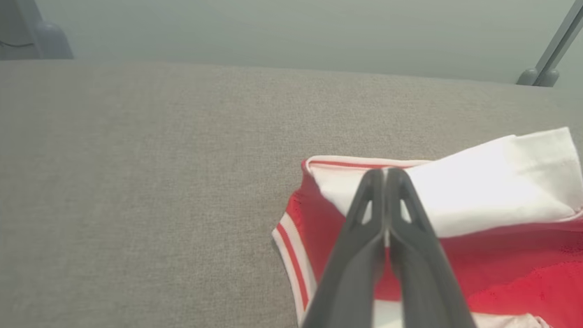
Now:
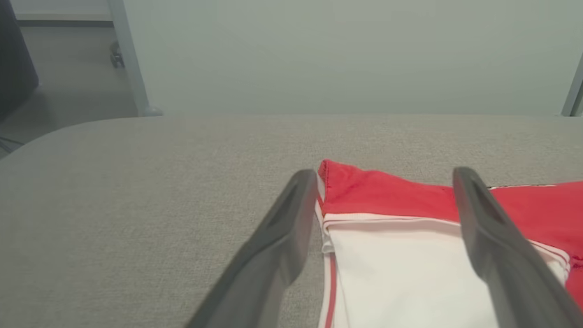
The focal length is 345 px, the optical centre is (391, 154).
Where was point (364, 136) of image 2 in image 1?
[340, 123]
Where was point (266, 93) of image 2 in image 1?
[201, 16]
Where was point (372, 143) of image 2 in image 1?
[351, 136]
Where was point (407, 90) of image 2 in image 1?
[377, 27]
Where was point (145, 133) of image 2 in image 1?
[30, 110]
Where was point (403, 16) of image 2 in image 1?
out of view
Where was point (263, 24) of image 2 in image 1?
out of view
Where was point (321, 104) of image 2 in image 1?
[272, 35]
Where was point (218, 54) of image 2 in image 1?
out of view
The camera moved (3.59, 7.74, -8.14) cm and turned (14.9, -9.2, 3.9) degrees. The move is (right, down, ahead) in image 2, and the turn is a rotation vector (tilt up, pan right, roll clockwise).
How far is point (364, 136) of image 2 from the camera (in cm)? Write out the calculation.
Match in image 1: (340, 123)
Lens distortion: small
With the camera's turn undone = (340, 123) rotated by (-14.9, 9.2, -3.9) degrees = (397, 215)
Disparity in y = 215 − 136 = 79 px
Pixels from centre = 215 − 154 = 61 px
Depth = (focal length × move down − pixels from centre × move ahead) / disparity = (345 × 7.74 − 61 × (-8.14)) / 79 = (2670.3 − (-496.54)) / 79 = 3166.84 / 79 = 40.1 cm
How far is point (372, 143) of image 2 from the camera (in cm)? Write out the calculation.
Match in image 1: (351, 136)
Lens distortion: small
With the camera's turn undone = (351, 136) rotated by (-14.9, 9.2, -3.9) degrees = (409, 228)
Disparity in y = 228 − 143 = 85 px
Pixels from centre = 228 − 154 = 74 px
Depth = (focal length × move down − pixels from centre × move ahead) / disparity = (345 × 7.74 − 74 × (-8.14)) / 85 = (2670.3 − (-602.36)) / 85 = 3272.66 / 85 = 38.5 cm
